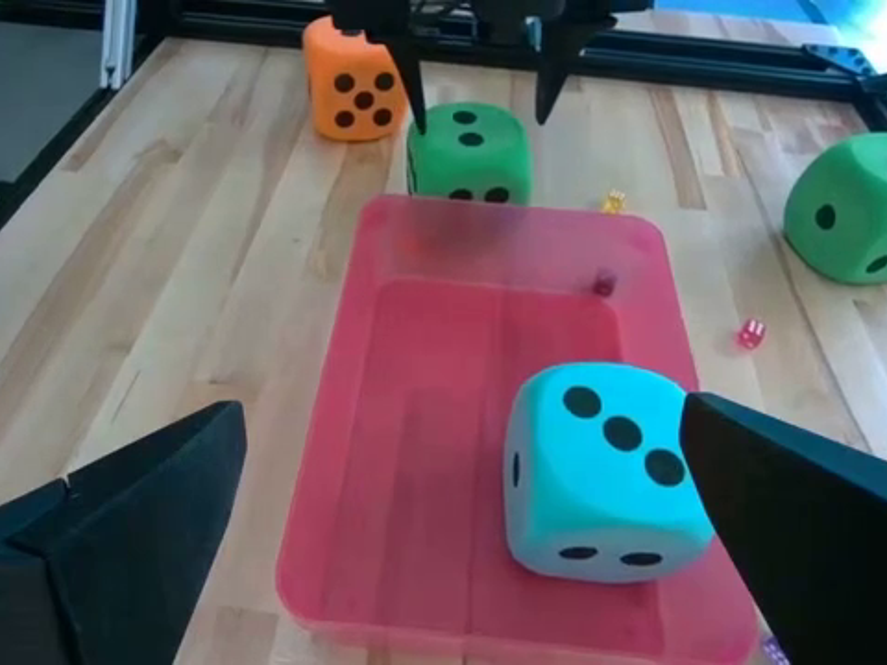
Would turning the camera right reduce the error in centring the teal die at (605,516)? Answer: yes
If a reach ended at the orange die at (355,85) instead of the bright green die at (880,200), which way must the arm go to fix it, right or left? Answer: right
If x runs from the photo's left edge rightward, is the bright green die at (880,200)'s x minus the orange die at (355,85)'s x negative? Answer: no
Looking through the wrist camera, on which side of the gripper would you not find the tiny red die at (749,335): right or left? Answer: left
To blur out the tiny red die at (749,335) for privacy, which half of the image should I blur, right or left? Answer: right
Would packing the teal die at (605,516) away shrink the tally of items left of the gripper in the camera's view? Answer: no
